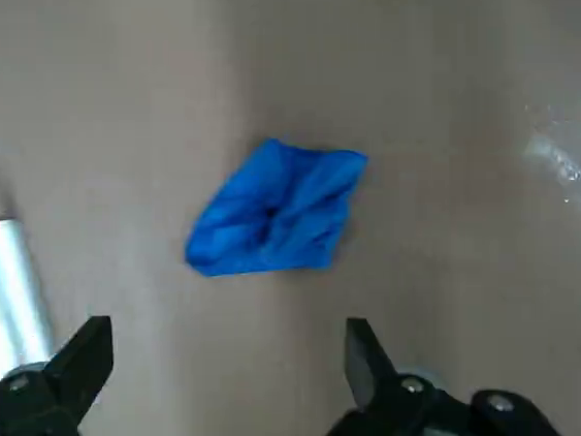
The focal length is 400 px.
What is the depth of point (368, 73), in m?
0.426
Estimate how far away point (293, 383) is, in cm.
47.4
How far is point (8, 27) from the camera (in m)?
0.402
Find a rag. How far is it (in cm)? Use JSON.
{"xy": [277, 209], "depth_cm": 43.8}
